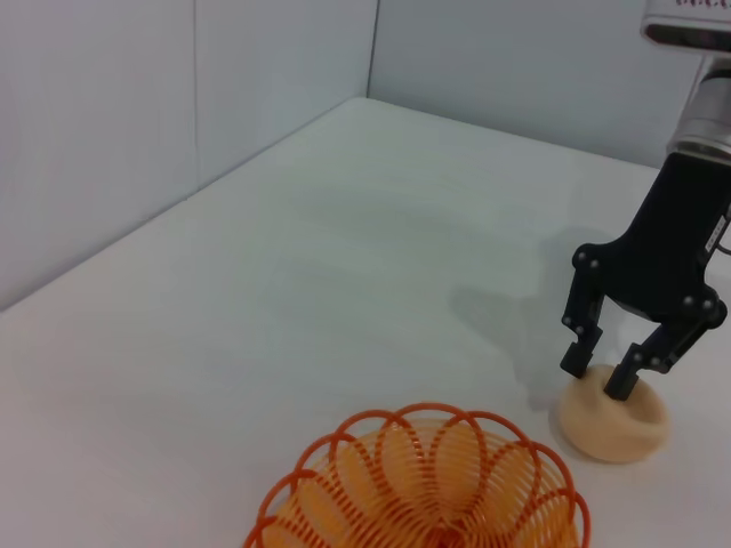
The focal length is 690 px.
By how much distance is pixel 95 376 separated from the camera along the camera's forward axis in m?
0.42

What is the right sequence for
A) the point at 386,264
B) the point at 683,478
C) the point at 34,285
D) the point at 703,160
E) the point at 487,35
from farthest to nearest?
the point at 487,35 → the point at 386,264 → the point at 34,285 → the point at 683,478 → the point at 703,160

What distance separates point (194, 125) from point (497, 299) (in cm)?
29.7

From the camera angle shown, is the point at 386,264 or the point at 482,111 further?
the point at 482,111

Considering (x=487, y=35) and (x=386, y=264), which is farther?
(x=487, y=35)

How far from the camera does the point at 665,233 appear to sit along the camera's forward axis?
363mm

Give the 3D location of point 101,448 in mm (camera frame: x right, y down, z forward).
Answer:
(-138, 93, 378)

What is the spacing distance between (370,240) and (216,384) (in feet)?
0.74

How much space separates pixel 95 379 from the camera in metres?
0.42

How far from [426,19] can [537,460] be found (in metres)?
0.69

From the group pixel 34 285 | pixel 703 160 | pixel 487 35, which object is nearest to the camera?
pixel 703 160

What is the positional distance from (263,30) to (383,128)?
23.2cm

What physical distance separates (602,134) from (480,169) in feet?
0.64

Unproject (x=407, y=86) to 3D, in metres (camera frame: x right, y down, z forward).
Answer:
(0.066, -0.257, 0.939)

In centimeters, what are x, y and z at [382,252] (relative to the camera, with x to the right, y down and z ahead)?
(2.1, -2.0, 59.5)

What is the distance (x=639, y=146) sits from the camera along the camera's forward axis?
85.6 cm

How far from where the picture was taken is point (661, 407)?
415 millimetres

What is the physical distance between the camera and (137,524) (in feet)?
1.12

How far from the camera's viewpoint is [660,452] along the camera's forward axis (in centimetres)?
43.5

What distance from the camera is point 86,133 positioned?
0.49 meters

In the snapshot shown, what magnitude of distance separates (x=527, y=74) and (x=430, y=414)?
621 mm

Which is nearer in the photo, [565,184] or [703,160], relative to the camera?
[703,160]

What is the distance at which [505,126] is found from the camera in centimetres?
91.0
